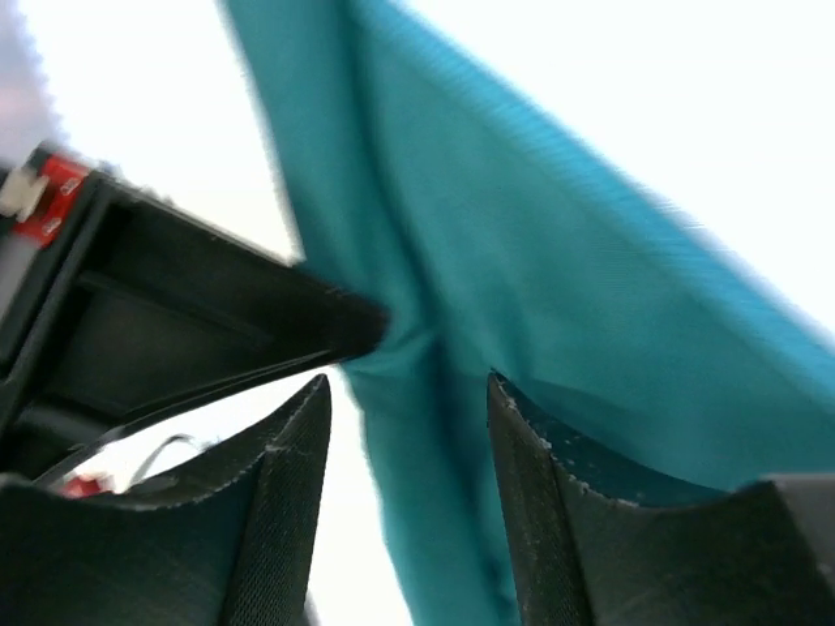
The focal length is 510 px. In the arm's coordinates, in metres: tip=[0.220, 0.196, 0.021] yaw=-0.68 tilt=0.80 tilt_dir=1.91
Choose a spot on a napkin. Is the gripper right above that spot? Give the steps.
Napkin: at (522, 274)
Going straight down, the gripper lands at: (437, 366)
Error right in the picture ≈ 0.023 m
Error up in the picture ≈ 0.035 m
Picture right, in the arm's axes = (cos(yaw), sin(yaw)) = (cos(-0.68), sin(-0.68)) = (0.778, -0.629)
Picture up, in the arm's axes = (-sin(yaw), cos(yaw)) = (0.629, 0.778)
Move = error right × picture right + error up × picture up = 0.023 × (0.778, -0.629) + 0.035 × (0.629, 0.778) = (0.040, 0.013) m
New position = tip + move = (0.220, 0.196) + (0.040, 0.013) = (0.260, 0.209) m
Distance to move = √(0.040² + 0.013²) = 0.042 m
Lined up (within 0.02 m)? 0.042 ≥ 0.02, so no
